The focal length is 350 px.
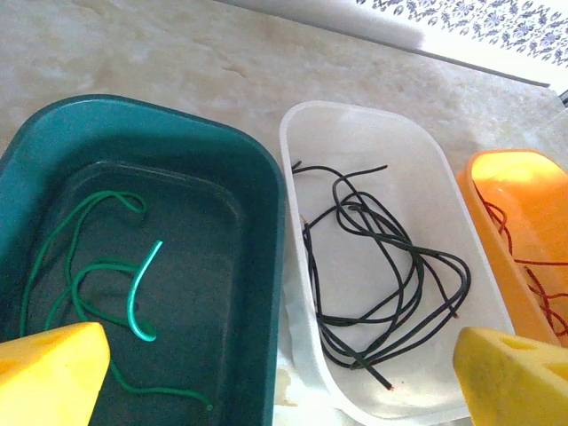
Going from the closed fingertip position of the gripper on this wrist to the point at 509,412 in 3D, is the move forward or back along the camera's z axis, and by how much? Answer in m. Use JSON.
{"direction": "back", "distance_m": 0.020}

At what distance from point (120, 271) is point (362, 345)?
0.192 meters

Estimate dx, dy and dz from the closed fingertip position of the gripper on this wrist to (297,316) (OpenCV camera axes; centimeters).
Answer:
(1.2, 3.2, 13.5)

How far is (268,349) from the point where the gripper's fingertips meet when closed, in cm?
10.3

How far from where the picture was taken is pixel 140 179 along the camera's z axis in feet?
0.901

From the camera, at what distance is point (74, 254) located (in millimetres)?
236

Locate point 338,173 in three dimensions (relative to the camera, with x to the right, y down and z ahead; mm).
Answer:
(57, -40, 331)

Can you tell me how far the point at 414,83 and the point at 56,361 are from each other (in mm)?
515

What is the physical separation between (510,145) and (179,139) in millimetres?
468

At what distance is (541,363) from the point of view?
0.070 meters

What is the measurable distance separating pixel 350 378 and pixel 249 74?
1.019ft

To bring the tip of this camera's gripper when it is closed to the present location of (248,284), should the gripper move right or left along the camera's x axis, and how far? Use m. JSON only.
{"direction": "left", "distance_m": 0.021}

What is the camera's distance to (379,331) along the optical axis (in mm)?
288

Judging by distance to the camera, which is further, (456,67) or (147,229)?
(456,67)

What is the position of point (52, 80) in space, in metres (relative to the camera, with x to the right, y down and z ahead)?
(-0.193, -0.116, 0.295)

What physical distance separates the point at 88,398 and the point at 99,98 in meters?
0.195

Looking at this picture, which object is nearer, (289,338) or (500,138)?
(289,338)

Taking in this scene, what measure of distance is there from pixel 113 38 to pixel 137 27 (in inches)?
1.20

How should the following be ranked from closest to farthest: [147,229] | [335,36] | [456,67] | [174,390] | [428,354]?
[174,390] < [147,229] < [428,354] < [335,36] < [456,67]

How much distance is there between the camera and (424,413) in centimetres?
21.4

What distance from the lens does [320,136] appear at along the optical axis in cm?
32.7

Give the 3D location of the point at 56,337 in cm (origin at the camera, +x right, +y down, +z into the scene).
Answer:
(-5.2, 2.9, 8.1)

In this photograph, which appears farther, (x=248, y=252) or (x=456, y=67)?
(x=456, y=67)

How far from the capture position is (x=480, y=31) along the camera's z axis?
20.27 inches

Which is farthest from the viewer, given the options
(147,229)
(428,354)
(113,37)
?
(113,37)

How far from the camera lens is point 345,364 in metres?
0.263

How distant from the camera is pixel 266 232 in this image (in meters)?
0.240
